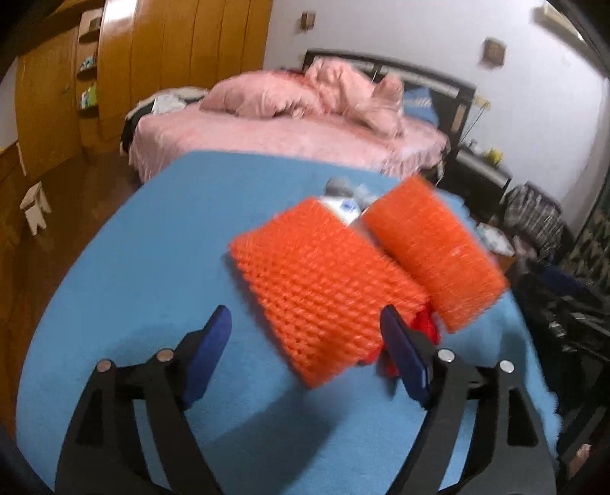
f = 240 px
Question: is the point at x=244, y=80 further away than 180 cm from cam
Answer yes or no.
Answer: No

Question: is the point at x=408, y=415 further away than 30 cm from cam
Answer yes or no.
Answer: No

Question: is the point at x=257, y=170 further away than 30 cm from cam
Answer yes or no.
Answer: Yes

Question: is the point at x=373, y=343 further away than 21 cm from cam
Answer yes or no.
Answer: No

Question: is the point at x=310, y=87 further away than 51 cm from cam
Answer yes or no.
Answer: Yes

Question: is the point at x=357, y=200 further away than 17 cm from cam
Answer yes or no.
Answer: Yes

